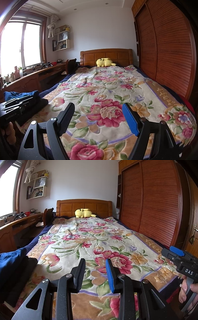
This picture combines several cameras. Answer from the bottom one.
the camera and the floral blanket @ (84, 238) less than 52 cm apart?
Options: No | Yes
No
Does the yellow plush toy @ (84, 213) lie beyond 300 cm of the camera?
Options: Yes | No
No
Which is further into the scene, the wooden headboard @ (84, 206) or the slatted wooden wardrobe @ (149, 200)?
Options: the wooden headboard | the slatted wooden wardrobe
the wooden headboard
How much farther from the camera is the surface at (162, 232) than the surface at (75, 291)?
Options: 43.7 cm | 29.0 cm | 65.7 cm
65.7 cm
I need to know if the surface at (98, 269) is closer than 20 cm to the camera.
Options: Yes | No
No
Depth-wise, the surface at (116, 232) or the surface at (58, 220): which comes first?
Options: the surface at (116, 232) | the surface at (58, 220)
the surface at (116, 232)
